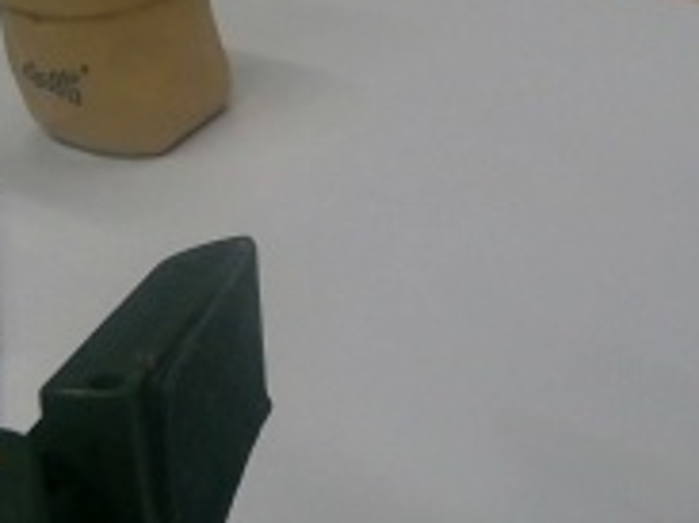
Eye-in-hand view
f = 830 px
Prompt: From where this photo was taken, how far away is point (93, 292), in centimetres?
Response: Around 27.0 cm.

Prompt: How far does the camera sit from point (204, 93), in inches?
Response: 13.1 in or so.

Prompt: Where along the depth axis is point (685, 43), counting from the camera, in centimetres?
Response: The depth is 35.0 cm.

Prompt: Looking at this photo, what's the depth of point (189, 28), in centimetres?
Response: It's 31.8 cm away.

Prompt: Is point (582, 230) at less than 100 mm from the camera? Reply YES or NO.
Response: NO.

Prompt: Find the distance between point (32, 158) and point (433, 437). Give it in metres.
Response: ~0.218 m

